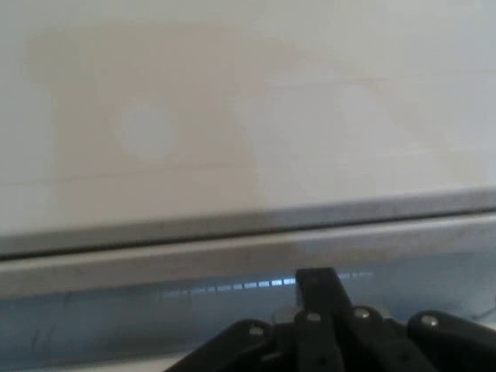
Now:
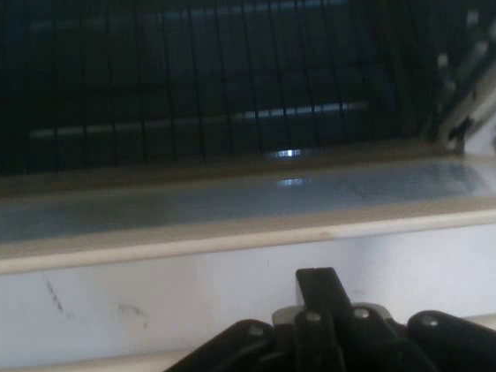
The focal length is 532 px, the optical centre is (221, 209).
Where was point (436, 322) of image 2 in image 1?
on the gripper
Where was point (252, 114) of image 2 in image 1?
[266, 280]
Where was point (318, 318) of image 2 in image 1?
on the gripper
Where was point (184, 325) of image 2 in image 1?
out of view
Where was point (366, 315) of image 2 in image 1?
on the gripper
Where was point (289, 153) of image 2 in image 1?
hidden
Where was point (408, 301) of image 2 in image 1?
out of view
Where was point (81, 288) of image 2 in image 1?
out of view
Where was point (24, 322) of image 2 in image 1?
out of view
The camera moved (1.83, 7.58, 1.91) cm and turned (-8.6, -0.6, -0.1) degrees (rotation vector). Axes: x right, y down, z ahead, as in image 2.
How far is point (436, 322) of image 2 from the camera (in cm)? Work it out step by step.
In image 1: it moves with the camera, so can't triangulate
Estimated depth ≈ 13.3 cm
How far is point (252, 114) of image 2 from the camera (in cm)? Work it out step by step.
In image 1: (266, 280)
Lens distortion: small
With the camera's turn undone = (266, 280) rotated by (8.6, 0.6, 0.1) degrees = (271, 200)
Shift in y = 200 - 114 = 86 px
Pixels from centre = 200 - 209 = -9 px
Depth = (focal length · move down - pixels from centre · move ahead) / shift = (532 · 7.58 - (-9) · 1.91) / 86 = (4032.56 - (-17.19)) / 86 = 4049.75 / 86 = 47.1 cm
